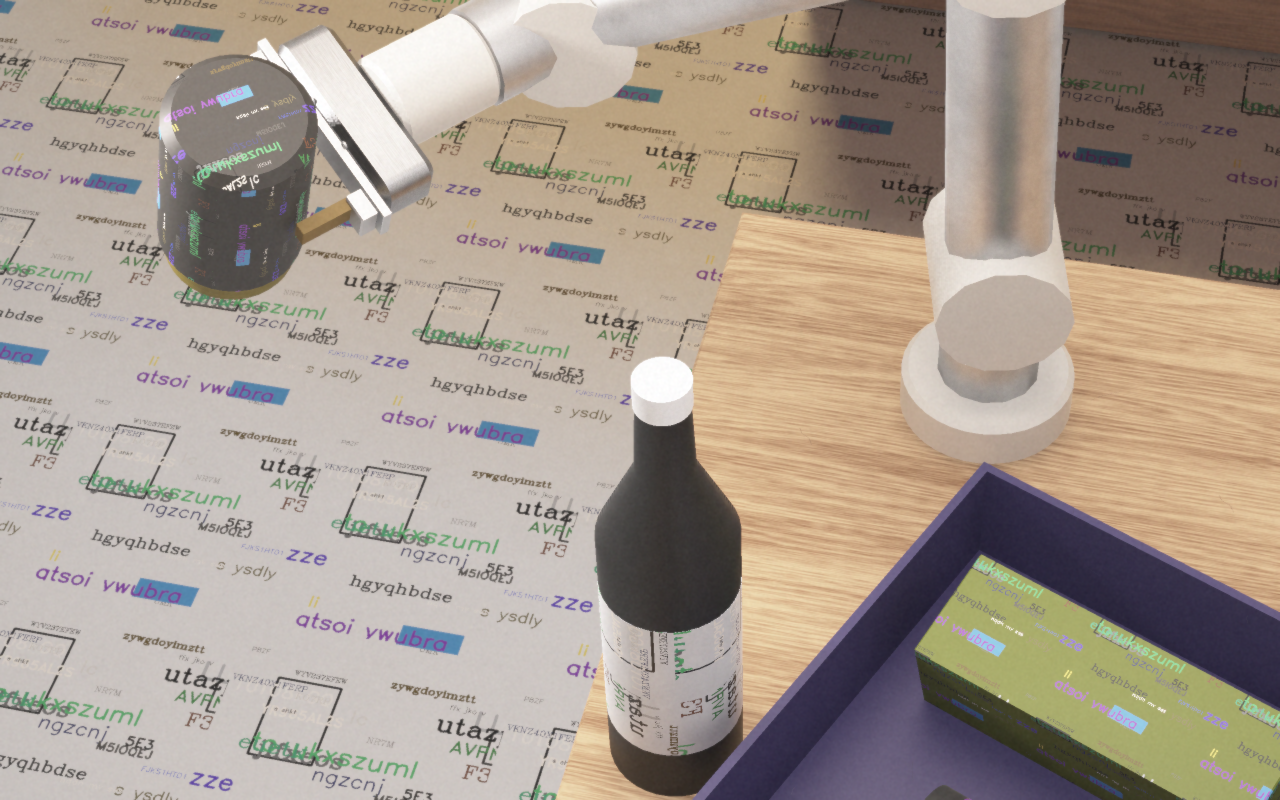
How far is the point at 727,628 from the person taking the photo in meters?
1.358

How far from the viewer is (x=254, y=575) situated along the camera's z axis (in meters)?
2.630

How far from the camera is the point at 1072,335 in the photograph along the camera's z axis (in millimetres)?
1678

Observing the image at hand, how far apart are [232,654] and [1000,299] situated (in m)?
1.258

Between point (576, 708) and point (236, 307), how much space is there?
2.226 feet

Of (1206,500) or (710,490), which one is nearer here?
(710,490)

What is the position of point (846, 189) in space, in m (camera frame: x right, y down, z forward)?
(0.238, -0.242, 2.987)

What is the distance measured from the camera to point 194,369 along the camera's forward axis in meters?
2.828

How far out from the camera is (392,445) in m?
2.743

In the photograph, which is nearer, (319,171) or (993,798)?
(993,798)

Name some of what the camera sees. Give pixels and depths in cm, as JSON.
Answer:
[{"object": "jar", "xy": [234, 174], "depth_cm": 140.3}]

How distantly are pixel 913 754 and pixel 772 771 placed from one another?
88mm

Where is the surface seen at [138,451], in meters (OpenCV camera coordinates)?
(-0.532, 0.055, 2.749)

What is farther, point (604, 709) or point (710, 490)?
point (604, 709)

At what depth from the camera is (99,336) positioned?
9.405ft

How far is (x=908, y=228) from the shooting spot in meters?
2.939

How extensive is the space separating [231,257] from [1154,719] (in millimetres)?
574

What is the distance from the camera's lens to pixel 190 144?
4.613 feet
